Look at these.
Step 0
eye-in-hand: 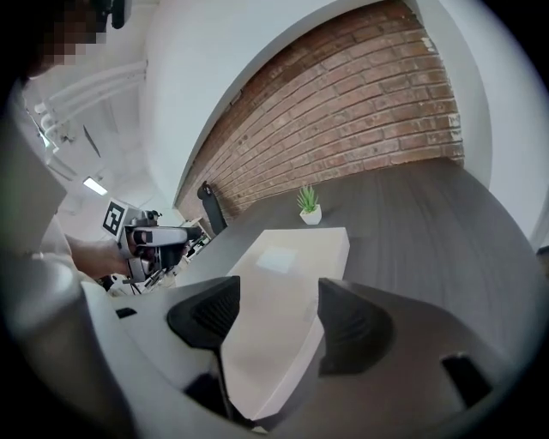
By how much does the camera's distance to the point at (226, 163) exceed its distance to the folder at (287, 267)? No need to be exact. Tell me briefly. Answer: by 79 centimeters
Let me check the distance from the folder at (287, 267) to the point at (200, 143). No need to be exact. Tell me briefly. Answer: Close to 121 centimeters.
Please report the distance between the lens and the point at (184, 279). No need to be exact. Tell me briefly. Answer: Around 51 centimeters.
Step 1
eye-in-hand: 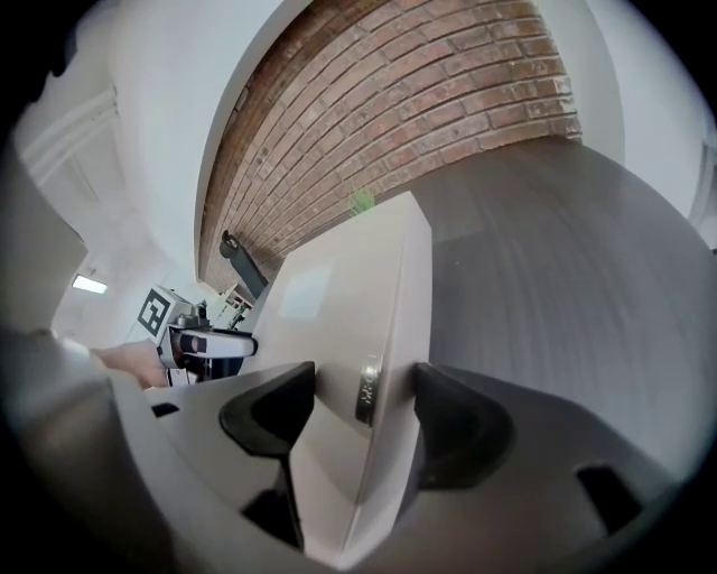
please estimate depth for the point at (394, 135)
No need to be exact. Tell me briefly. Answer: It's roughly 43 centimeters from the lens.
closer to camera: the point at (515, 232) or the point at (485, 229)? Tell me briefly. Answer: It's the point at (515, 232).
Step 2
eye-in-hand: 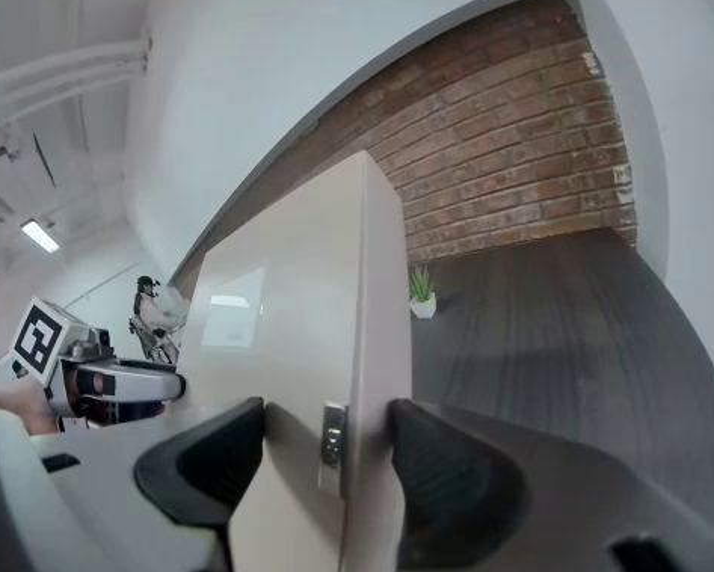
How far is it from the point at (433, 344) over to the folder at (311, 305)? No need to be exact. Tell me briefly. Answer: About 43 centimeters apart.
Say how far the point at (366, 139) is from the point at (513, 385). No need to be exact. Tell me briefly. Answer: 84 centimeters or so.
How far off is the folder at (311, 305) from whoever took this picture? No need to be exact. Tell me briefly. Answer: Somewhere near 10 centimeters.
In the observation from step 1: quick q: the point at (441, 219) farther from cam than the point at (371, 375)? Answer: yes
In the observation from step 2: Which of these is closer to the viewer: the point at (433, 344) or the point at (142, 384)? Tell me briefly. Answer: Closer: the point at (142, 384)
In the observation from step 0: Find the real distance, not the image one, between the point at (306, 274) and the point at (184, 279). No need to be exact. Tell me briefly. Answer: Somewhere around 63 centimeters.
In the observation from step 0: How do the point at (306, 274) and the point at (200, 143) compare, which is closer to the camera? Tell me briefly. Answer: Looks like the point at (306, 274).
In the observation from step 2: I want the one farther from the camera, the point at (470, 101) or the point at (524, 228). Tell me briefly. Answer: The point at (524, 228), it's more distant.
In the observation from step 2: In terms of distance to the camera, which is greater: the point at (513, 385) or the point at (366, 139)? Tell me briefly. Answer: It's the point at (366, 139).
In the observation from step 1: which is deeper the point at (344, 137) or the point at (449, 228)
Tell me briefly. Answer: The point at (344, 137), it's more distant.
